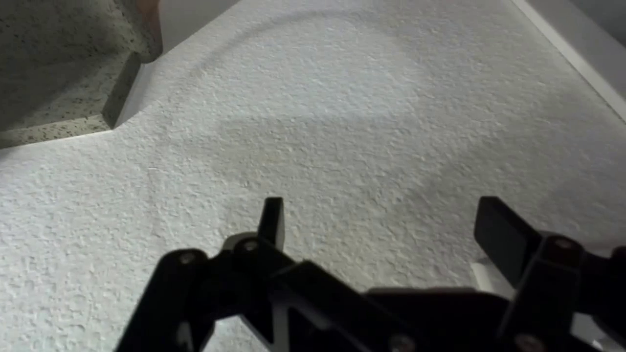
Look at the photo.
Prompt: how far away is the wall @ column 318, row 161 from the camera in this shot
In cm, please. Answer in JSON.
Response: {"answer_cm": 25.7}

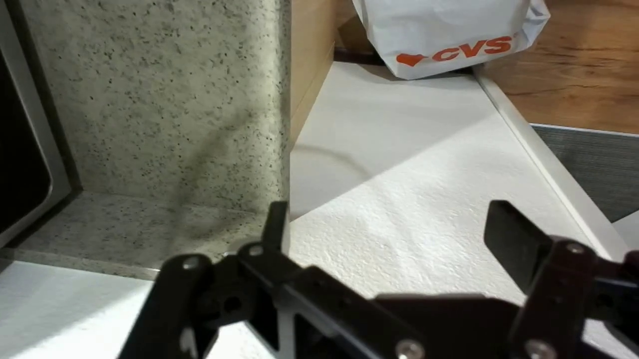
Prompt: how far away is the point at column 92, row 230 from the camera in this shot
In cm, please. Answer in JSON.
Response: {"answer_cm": 39.1}

